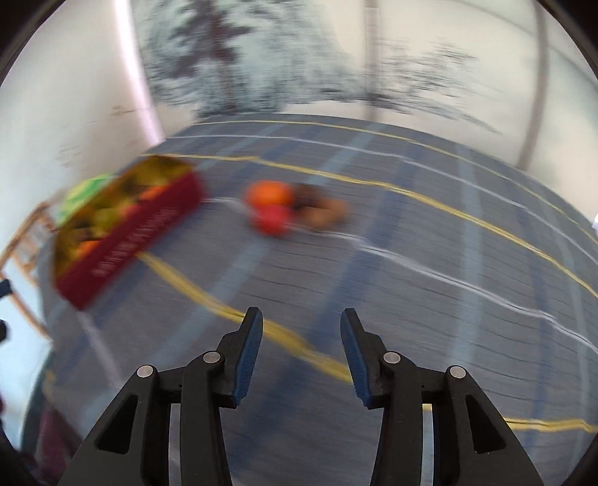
Question: The red fruit near (273, 220): how wide, in m? Tell me briefly.
Answer: Maybe 0.035 m.

